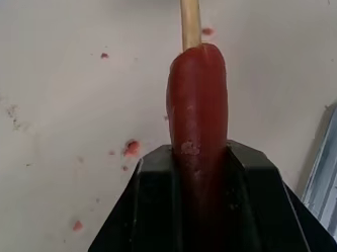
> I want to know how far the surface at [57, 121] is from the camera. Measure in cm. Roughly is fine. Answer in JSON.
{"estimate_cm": 18}
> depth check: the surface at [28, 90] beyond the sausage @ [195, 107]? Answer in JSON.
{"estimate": true}
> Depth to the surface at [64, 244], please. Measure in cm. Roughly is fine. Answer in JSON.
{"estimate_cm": 16}
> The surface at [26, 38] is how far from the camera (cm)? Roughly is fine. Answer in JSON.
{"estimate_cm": 20}
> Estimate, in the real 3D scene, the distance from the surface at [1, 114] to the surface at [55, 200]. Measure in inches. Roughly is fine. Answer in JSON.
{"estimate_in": 2}
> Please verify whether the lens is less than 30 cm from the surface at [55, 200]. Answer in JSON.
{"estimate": true}
